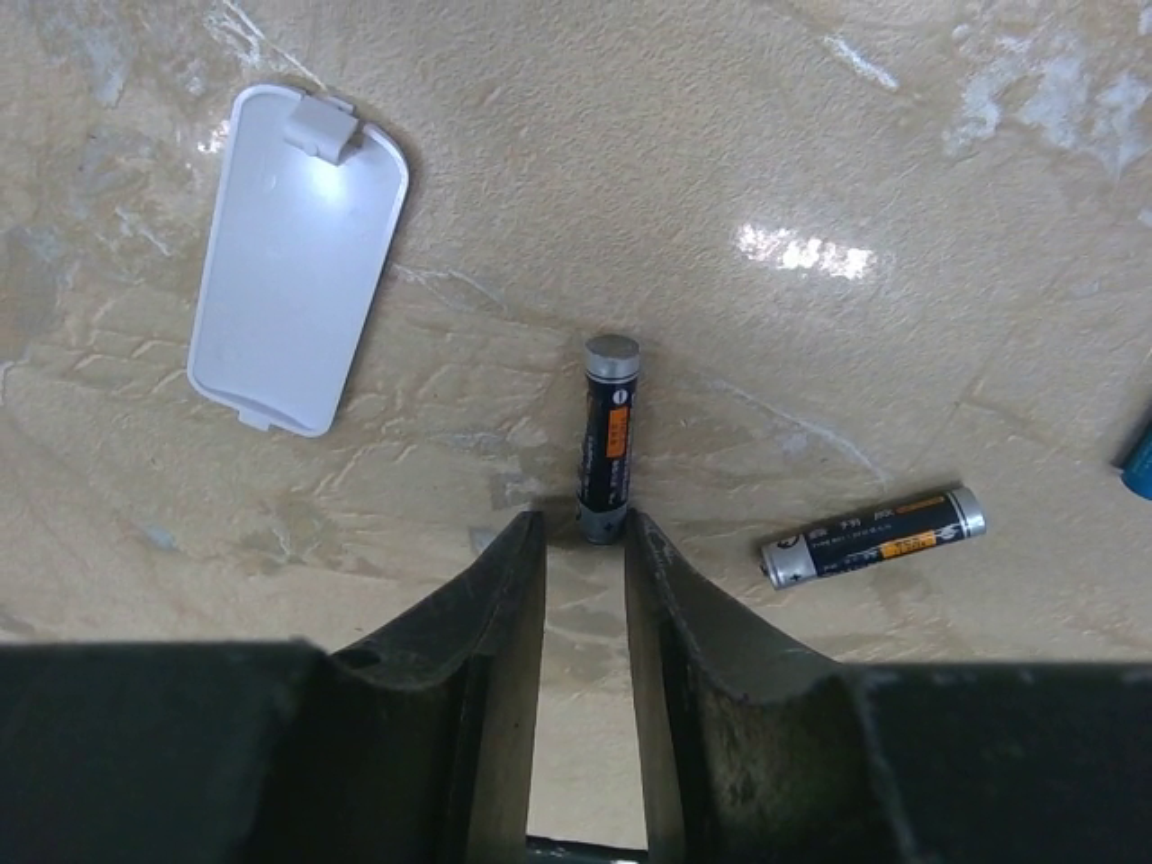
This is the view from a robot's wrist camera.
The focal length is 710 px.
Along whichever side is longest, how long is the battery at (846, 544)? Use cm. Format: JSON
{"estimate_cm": 4}
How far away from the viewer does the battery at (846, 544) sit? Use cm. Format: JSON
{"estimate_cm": 14}
